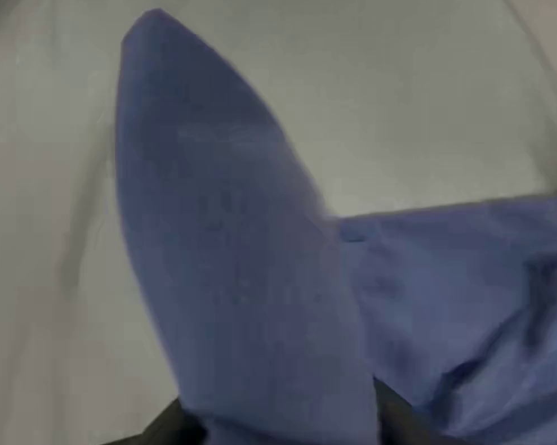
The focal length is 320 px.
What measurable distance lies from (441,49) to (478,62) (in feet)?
0.151

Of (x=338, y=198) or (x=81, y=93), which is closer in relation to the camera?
(x=338, y=198)

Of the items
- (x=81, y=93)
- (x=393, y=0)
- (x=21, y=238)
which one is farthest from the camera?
(x=393, y=0)

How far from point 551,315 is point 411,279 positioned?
112 millimetres

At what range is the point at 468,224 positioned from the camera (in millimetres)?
195

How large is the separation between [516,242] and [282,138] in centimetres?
19.2

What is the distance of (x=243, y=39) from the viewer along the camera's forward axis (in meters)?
0.287

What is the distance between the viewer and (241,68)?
0.883 feet

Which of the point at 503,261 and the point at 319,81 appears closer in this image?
the point at 503,261

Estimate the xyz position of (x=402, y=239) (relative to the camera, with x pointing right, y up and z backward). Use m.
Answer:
(0.077, -0.011, -0.191)

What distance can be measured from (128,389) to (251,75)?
0.865ft

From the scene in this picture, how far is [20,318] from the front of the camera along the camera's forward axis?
7.18 inches

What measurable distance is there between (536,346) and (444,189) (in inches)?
5.26

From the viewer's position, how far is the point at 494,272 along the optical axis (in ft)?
0.594

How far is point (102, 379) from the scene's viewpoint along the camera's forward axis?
0.170m

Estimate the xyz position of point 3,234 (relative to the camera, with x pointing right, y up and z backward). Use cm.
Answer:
(-23.4, -1.1, -20.8)

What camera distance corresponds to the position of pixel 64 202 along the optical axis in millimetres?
218

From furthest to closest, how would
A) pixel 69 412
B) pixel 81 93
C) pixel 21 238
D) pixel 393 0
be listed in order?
pixel 393 0 → pixel 81 93 → pixel 21 238 → pixel 69 412

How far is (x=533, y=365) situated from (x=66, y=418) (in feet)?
1.009

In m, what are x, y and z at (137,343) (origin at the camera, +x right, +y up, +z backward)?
(-0.089, -0.076, -0.180)

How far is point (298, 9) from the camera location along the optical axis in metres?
0.310

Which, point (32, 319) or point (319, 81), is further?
point (319, 81)

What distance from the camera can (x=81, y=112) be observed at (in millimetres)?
255
